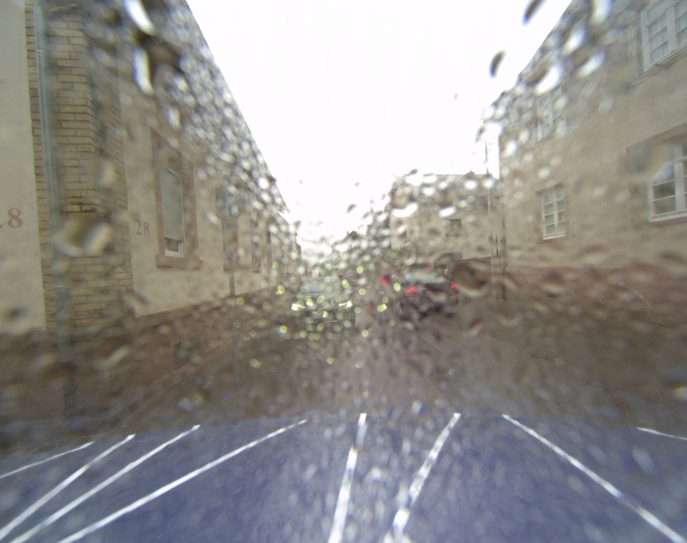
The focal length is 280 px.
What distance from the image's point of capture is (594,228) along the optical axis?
6.20 m

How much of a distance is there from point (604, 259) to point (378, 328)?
5.76 metres

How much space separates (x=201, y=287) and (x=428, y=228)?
17.5 meters

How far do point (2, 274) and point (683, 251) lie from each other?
31.6 feet

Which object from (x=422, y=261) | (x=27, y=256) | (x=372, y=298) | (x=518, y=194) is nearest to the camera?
(x=27, y=256)

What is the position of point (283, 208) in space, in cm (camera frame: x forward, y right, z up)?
(1408, -286, 310)

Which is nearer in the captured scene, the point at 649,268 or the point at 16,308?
the point at 16,308

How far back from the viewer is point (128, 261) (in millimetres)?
3774

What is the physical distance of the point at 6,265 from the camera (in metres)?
3.08

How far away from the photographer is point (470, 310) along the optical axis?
938cm

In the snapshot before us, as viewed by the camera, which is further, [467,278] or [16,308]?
[467,278]

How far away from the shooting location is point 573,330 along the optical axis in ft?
19.3

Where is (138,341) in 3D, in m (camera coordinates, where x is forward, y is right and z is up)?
(3.71, -2.55, -0.88)

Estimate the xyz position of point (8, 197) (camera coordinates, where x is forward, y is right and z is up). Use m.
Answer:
(3.09, -3.35, 0.74)

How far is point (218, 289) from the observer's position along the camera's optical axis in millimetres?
6744

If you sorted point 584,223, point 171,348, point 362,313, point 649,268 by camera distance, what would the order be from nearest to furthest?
point 171,348 < point 649,268 < point 584,223 < point 362,313

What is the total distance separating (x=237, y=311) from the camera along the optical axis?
25.9ft

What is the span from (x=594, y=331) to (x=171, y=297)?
27.1 feet

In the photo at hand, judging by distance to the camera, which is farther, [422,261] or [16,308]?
[422,261]

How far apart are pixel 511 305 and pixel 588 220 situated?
149 inches

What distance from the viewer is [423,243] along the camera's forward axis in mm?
20259

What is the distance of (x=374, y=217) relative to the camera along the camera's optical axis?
28.2 m

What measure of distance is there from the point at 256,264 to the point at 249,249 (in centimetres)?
85
